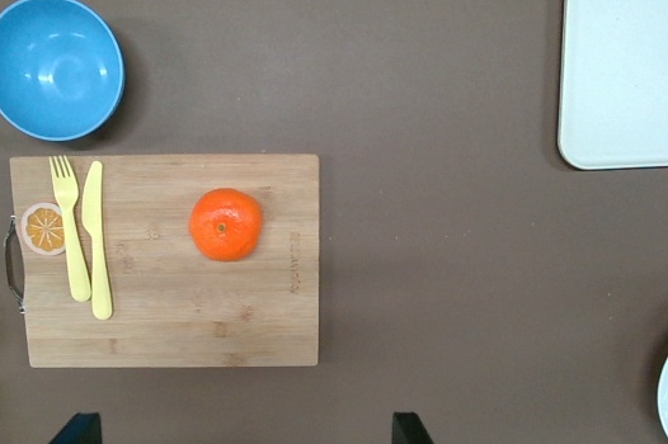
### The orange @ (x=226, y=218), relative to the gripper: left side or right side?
left

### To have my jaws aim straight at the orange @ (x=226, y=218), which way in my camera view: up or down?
up

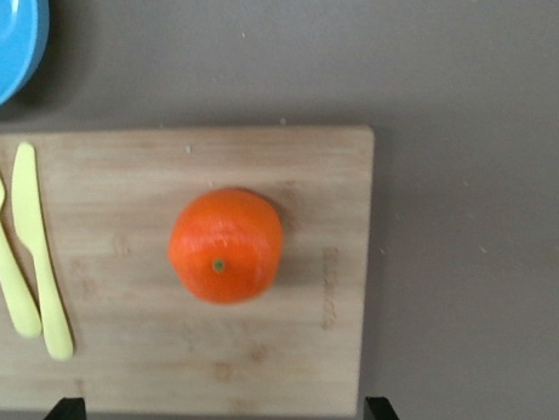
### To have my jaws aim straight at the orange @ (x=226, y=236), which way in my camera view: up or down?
up

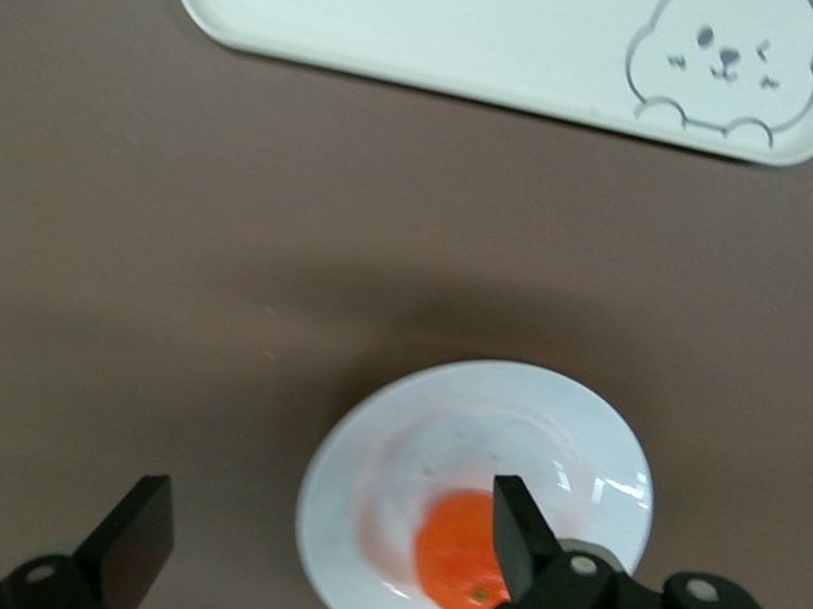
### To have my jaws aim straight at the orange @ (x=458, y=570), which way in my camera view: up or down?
down

